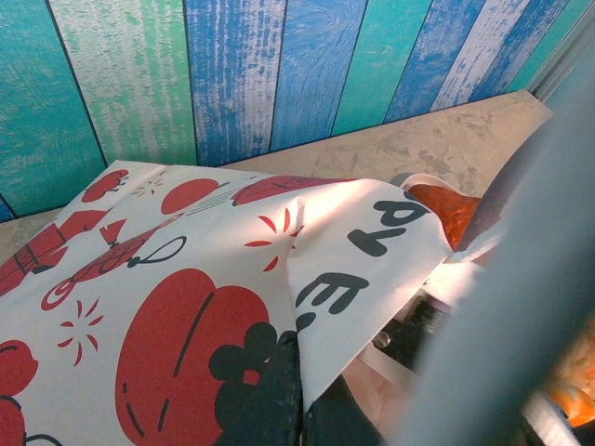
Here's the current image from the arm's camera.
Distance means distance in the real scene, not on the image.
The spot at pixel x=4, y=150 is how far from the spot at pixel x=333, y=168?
Approximately 330 mm
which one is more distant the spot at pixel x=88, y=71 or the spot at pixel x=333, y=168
The spot at pixel x=333, y=168
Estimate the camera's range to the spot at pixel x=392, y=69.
Approximately 469 mm
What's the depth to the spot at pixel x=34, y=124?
Approximately 306 mm
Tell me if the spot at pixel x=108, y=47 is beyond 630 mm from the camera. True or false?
False
